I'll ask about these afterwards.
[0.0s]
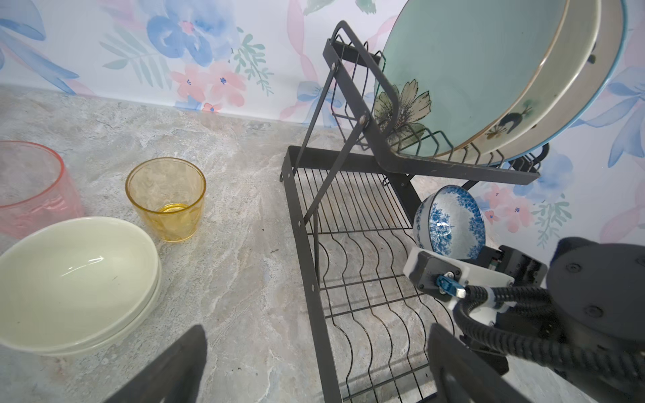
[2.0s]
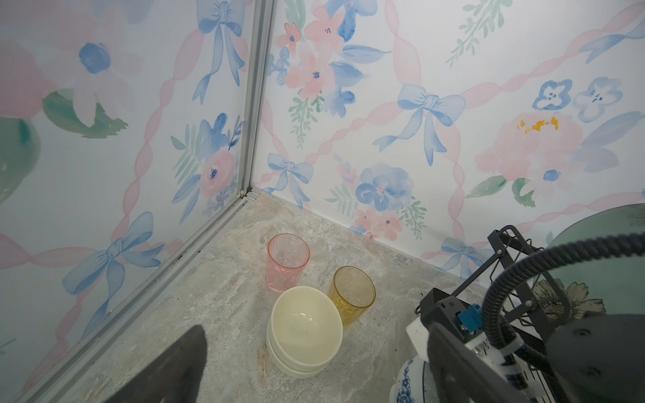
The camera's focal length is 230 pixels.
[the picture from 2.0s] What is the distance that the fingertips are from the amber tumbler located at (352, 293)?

0.344 m

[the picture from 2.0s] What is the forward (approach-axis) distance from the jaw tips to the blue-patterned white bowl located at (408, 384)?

0.071 m

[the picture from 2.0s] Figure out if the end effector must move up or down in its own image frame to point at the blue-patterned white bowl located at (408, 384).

Down

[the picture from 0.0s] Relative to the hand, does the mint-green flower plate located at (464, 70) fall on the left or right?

Right

